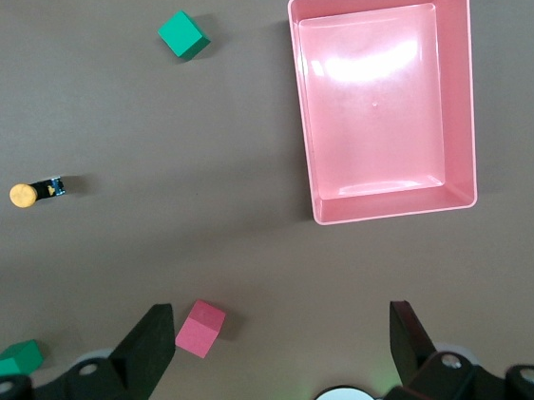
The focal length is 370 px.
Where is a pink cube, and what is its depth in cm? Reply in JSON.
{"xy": [201, 328], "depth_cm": 62.9}
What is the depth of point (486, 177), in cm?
63.2
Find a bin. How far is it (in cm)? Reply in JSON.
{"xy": [456, 86], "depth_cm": 55.4}
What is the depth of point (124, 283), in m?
0.681
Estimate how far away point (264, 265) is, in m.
0.671
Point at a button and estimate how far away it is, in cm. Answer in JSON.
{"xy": [31, 193], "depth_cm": 55.6}
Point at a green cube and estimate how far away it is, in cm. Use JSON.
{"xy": [182, 34], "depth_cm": 54.2}
